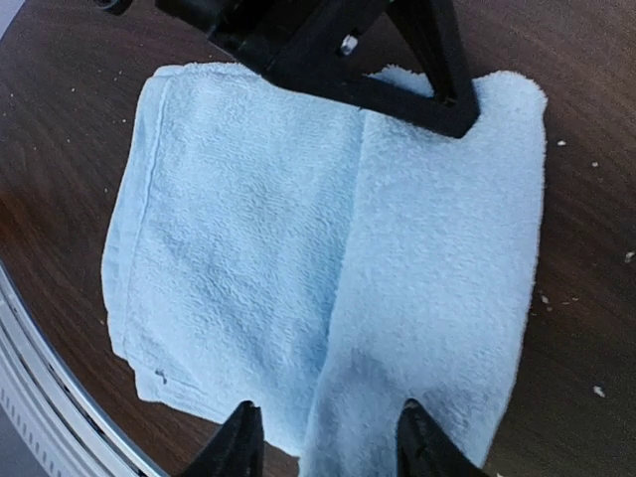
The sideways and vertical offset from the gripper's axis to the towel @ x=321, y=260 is 0.2 centimetres to the left and 2.5 centimetres up.
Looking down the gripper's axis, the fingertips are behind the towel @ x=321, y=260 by 5.6 centimetres.
